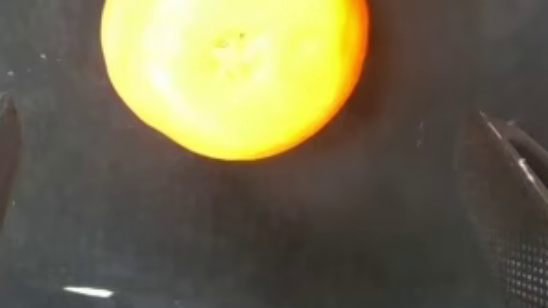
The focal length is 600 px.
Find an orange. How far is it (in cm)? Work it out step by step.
Pixel: (235, 24)
Edge pixels: (100, 26), (368, 26)
Span in pixels = 368 - 100 = 268 px
Real span: about 7.1 cm
Distance = focal length * real span / span in pixels = 600 * 7.1 / 268 = 15.9 cm
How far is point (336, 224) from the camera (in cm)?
22.8
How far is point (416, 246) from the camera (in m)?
0.230
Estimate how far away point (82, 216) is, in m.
0.235
